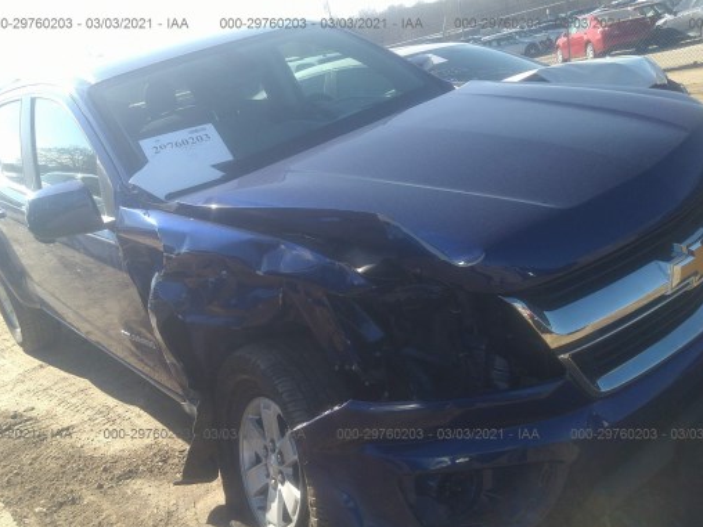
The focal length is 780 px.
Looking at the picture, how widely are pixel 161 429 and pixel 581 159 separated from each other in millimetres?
2745

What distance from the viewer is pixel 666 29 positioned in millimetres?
20554

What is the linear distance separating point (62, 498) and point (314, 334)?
2174 mm

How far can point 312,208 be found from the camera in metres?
2.43

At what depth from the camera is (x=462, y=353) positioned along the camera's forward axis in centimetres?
212

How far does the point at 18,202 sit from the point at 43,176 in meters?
0.43

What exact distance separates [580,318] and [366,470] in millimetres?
716

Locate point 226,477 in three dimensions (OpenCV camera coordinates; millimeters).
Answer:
(-473, 810, 2934)

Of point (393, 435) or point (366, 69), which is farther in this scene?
point (366, 69)

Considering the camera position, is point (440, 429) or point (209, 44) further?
point (209, 44)

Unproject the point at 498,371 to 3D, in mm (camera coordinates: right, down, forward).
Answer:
(398, 292, 2122)

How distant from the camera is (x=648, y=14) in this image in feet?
76.3

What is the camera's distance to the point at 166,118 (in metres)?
3.43

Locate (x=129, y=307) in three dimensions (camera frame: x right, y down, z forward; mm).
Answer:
(-975, 194, 3399)

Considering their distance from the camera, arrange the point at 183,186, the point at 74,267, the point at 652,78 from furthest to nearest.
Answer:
the point at 652,78 > the point at 74,267 > the point at 183,186

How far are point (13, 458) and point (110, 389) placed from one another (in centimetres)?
81

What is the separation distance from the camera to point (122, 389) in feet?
16.1

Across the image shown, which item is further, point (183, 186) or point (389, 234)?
point (183, 186)

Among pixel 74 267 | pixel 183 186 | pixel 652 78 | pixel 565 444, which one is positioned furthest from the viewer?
pixel 652 78

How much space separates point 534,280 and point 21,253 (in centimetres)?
368

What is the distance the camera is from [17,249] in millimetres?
4814

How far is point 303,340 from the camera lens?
2.41 m

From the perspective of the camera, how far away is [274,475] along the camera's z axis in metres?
2.69
